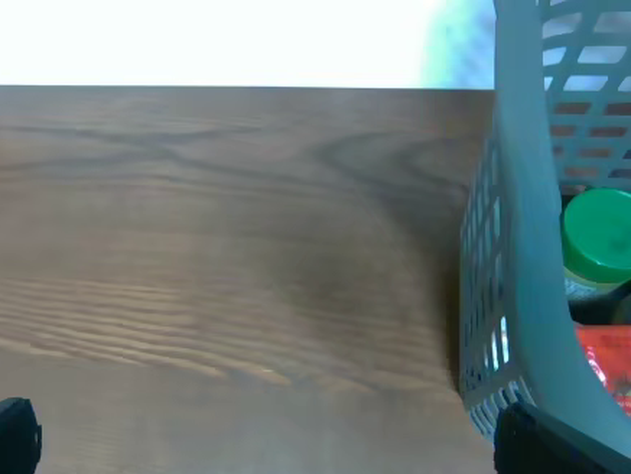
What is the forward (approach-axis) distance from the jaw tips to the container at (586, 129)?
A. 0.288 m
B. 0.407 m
A

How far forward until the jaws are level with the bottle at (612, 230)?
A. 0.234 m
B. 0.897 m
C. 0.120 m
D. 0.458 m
A

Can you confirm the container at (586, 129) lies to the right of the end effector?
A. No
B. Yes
B

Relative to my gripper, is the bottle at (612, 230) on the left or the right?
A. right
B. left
A

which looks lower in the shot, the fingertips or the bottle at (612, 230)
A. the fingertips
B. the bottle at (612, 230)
A

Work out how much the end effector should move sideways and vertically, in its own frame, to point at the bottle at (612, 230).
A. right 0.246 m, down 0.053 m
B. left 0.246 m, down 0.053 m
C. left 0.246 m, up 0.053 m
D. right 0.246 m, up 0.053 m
A

